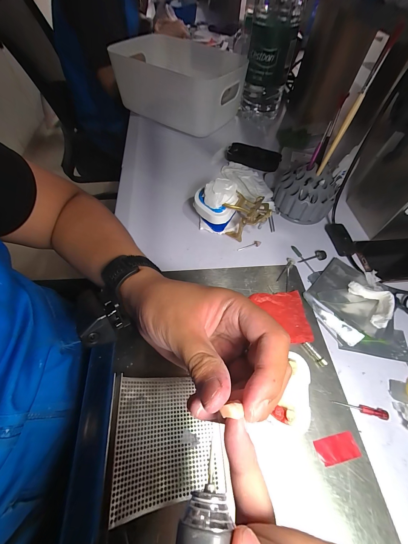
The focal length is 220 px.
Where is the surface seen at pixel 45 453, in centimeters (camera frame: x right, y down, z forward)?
(-17.9, 20.5, 25.5)

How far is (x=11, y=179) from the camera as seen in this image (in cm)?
27.4

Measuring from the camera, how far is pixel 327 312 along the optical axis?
313mm

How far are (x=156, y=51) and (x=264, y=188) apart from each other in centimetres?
48.8

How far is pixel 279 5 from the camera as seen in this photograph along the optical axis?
45.3cm

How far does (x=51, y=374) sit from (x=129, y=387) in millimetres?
145

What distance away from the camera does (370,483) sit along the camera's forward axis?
22.0 cm

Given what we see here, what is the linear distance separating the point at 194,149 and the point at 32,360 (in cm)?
50.3

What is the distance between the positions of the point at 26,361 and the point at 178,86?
55.0 cm

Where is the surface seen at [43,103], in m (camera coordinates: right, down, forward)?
(-1.249, -1.311, 1.755)

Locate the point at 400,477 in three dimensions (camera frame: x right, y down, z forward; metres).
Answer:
(0.196, 0.205, 0.224)

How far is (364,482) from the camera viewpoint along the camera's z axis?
0.219 metres

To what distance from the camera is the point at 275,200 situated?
0.412 meters

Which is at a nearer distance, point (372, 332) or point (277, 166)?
point (372, 332)

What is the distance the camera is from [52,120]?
1.864 meters

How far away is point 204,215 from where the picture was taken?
351 millimetres

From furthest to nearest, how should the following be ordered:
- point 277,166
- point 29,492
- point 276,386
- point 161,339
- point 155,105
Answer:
point 155,105 > point 277,166 > point 29,492 > point 161,339 > point 276,386

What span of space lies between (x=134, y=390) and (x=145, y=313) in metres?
0.094

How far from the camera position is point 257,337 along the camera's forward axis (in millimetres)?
144

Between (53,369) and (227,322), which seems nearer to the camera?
(227,322)

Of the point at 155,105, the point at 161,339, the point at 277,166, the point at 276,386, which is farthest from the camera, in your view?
the point at 155,105

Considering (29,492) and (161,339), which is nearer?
(161,339)

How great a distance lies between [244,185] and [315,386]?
0.354 m
